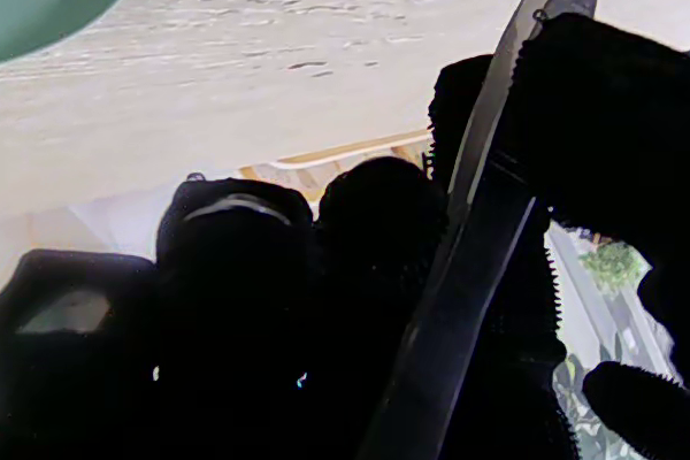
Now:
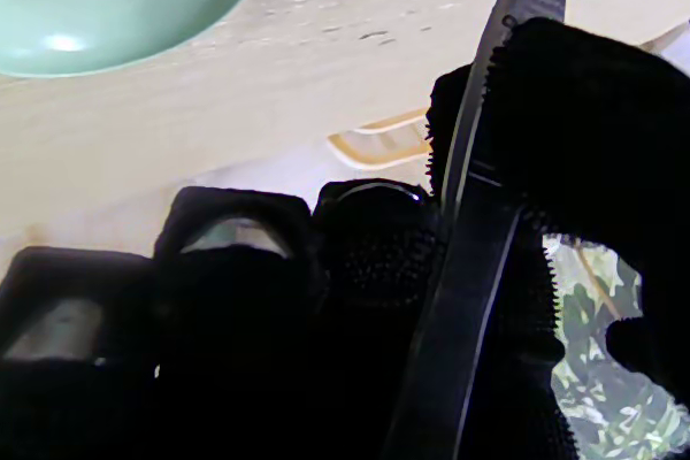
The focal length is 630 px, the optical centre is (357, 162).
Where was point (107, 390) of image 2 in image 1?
on the gripper
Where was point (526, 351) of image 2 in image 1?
on the gripper
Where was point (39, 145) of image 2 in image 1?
out of view
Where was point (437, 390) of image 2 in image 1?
on the gripper
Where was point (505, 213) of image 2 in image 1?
on the gripper
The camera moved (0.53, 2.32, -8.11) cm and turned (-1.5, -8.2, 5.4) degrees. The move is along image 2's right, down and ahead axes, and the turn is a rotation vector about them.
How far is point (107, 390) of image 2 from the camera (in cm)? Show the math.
In image 1: it moves with the camera, so can't triangulate
Depth by eye: about 8.1 cm
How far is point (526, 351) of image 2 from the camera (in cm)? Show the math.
In image 1: it moves with the camera, so can't triangulate
Depth by eye: about 9.1 cm
